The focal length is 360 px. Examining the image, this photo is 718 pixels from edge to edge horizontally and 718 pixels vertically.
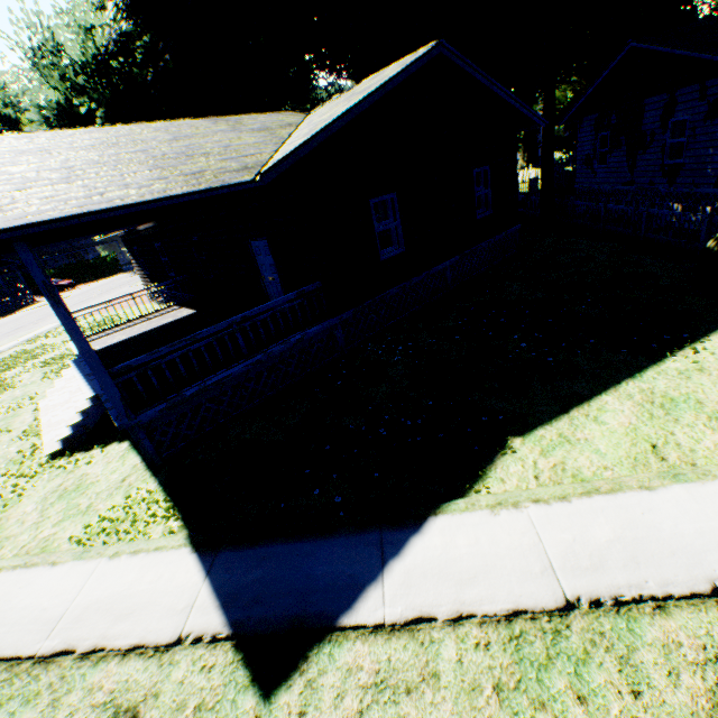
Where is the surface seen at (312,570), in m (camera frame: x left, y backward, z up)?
(0.55, -4.23, -2.49)

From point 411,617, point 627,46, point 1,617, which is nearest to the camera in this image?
point 411,617

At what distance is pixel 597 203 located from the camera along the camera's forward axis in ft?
48.9

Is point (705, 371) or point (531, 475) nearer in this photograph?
point (531, 475)

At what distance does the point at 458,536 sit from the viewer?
13.8 ft

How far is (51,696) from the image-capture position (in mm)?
3637

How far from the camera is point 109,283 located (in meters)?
42.3

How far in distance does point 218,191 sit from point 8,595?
675cm

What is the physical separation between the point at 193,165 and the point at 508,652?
28.9 feet

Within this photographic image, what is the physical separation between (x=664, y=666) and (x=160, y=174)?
362 inches

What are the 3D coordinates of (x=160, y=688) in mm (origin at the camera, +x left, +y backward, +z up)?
(1921, -3482, -3194)

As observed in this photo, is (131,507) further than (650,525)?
Yes

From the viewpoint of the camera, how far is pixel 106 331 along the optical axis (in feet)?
47.0

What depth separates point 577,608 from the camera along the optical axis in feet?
10.9

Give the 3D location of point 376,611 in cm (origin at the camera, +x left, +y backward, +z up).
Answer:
(-18, -368, -259)

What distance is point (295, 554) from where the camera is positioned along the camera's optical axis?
14.7 ft

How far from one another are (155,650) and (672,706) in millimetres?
4655

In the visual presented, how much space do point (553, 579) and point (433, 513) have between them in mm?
1413

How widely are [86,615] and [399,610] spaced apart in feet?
12.6

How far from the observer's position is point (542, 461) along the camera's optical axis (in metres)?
5.04

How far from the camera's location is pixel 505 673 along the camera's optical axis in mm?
3016

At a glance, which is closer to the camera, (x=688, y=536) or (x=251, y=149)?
(x=688, y=536)

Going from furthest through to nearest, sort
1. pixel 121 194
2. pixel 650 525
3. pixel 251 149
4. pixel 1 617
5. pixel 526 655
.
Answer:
pixel 251 149, pixel 121 194, pixel 1 617, pixel 650 525, pixel 526 655
